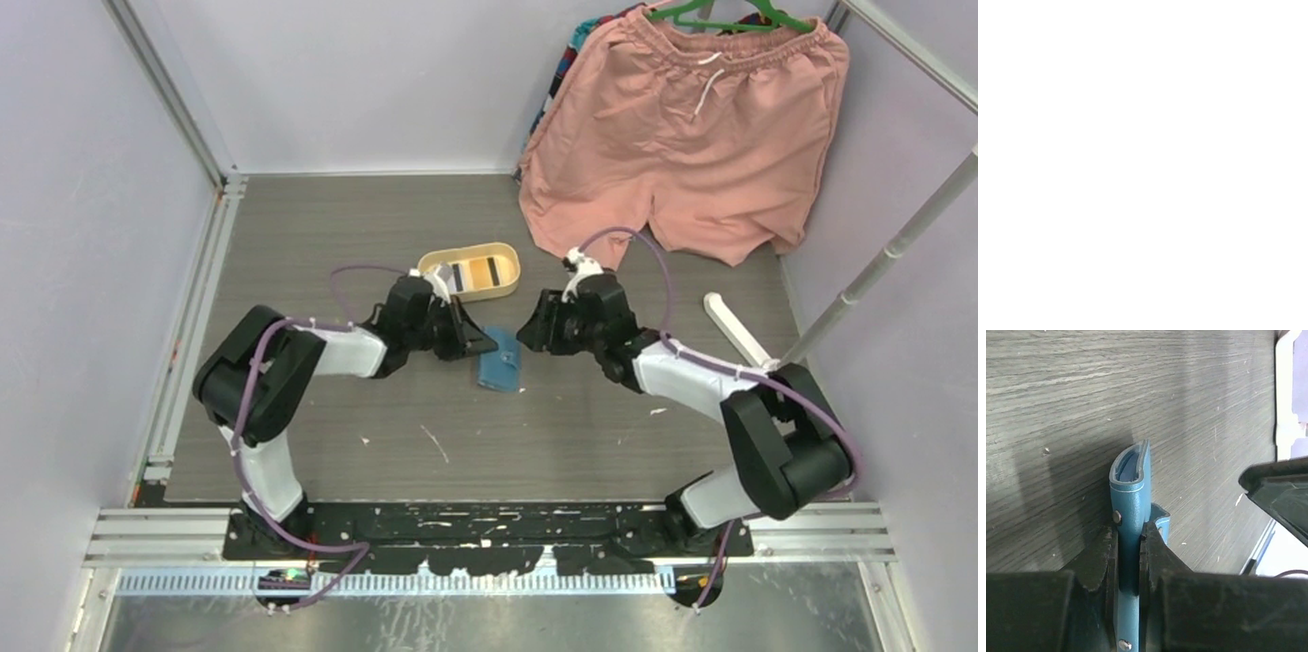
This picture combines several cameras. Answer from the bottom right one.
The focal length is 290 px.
The picture puts the spot at pixel 1305,537 at a depth of 16.7 cm.
Measured point to point, the spot at pixel 1209,492 and the spot at pixel 1203,531 are 4.4 cm apart.
The z-distance from the camera to the spot at pixel 1159,411 is 20.2 cm.
The range from the camera to the spot at pixel 1203,531 is 31.7 cm.
A straight line from the spot at pixel 1159,411 to the spot at pixel 998,543 would be 13.5 cm long.
The real-world distance between the spot at pixel 1198,490 and the spot at pixel 1224,344 is approximately 13.9 cm.
In this image, the depth of the spot at pixel 1198,490 is roughly 28.5 cm.
